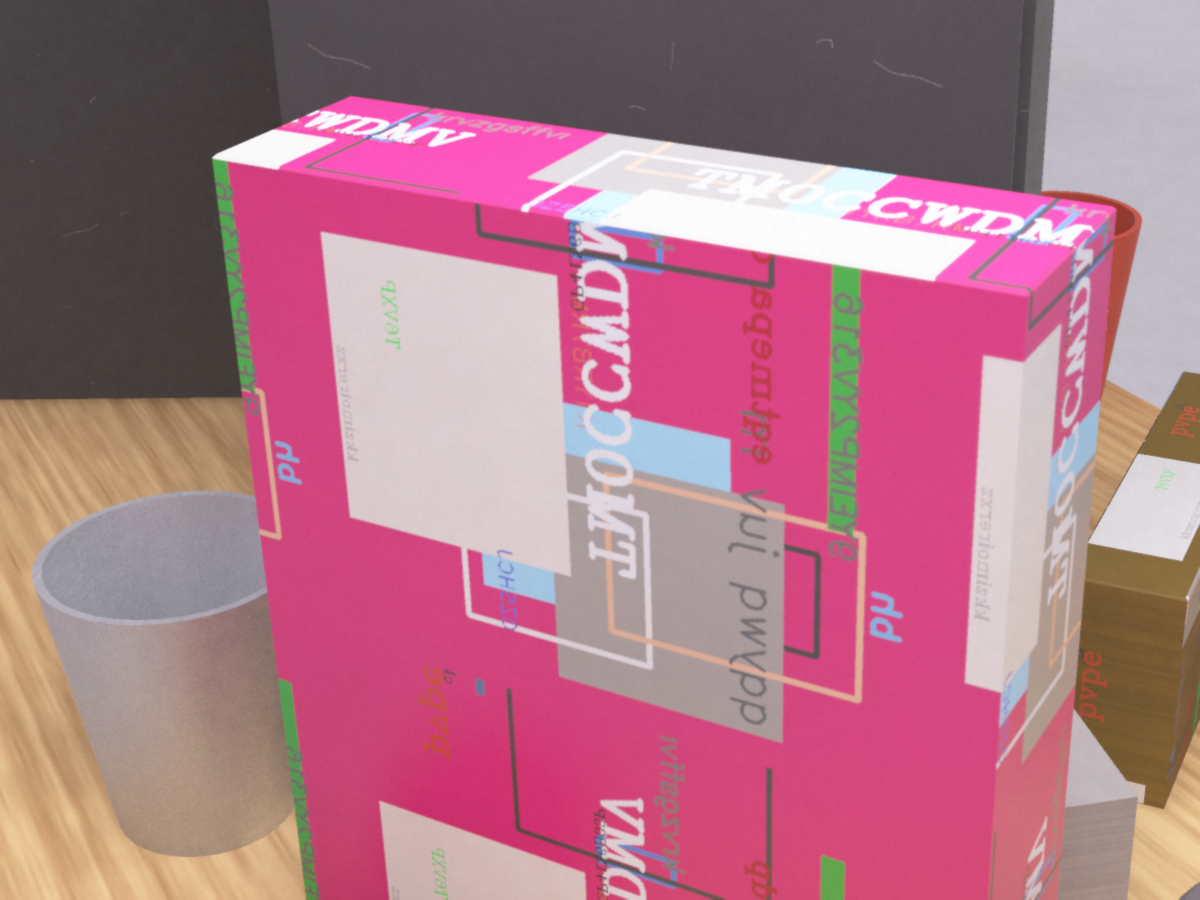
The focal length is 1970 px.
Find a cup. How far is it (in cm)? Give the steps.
Location: (174, 678)
Opposite edges: (138, 498), (184, 856)
Apparent span = √((184 − 138)² + (856 − 498)²) = 361 px
True span ≈ 12.3 cm
Depth = focal length × true span ÷ apparent span = 1970 × 12.3 ÷ 361 = 67.1 cm
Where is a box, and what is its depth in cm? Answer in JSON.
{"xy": [1147, 606], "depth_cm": 64.1}
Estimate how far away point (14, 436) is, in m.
0.968
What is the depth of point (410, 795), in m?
0.542
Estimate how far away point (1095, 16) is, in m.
4.128
